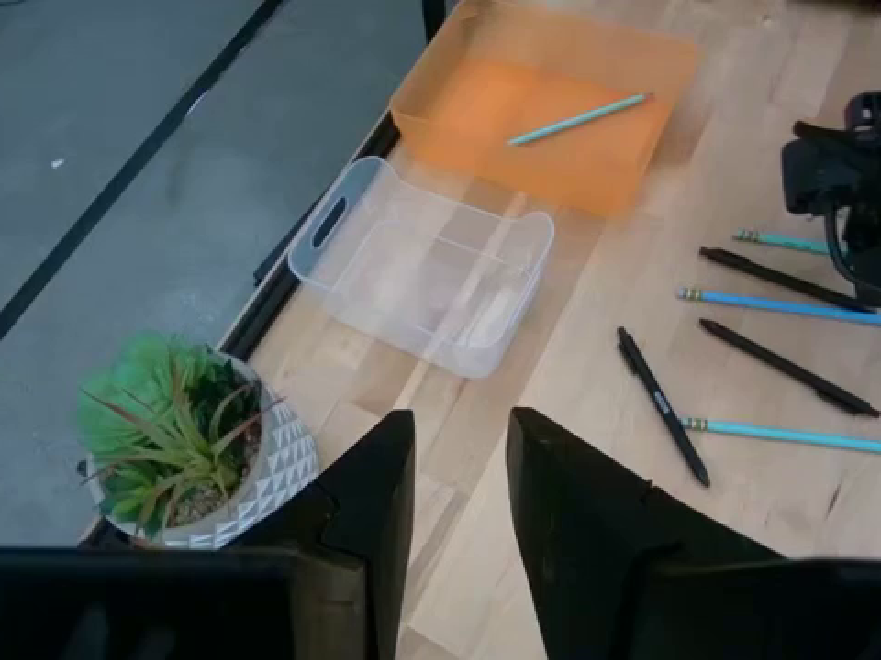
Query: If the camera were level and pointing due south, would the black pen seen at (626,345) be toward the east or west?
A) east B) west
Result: B
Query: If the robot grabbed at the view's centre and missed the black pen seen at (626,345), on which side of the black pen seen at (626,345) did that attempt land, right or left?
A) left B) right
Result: A
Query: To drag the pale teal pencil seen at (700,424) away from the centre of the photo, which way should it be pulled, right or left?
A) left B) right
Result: B
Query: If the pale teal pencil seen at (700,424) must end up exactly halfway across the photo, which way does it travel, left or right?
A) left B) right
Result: A
